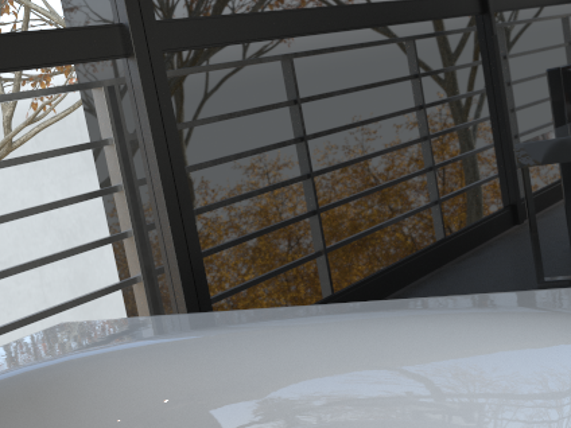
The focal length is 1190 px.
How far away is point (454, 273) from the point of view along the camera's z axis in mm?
3005

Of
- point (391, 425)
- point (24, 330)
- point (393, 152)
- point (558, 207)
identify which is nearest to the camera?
point (391, 425)

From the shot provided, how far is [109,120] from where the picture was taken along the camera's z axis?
7.25 metres

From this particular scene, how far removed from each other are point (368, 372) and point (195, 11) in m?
1.85

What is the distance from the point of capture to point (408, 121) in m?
3.00

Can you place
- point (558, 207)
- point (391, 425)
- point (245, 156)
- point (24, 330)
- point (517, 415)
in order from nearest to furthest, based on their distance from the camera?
point (517, 415) < point (391, 425) < point (558, 207) < point (245, 156) < point (24, 330)

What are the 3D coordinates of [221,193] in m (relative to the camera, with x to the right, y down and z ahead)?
(-0.18, -0.06, 3.32)

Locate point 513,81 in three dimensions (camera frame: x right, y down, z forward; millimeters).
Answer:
(536, -309, 2839)

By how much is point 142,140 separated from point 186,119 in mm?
4018

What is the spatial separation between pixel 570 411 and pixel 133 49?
2191 mm

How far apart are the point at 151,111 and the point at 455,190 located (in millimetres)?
903

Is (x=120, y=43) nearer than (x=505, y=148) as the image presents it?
No

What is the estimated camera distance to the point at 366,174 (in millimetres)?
3079

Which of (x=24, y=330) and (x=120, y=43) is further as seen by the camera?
(x=24, y=330)

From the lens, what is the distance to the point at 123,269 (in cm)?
720

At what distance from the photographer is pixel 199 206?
3364 mm

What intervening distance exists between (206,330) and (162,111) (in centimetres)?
166

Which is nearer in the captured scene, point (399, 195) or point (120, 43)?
point (399, 195)

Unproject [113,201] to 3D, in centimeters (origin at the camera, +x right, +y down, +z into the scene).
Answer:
(-102, -7, 715)

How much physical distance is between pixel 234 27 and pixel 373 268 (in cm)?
73

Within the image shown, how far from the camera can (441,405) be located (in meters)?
1.53

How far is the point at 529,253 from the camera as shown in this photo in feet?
9.49

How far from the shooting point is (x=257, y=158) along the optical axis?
3.24 metres
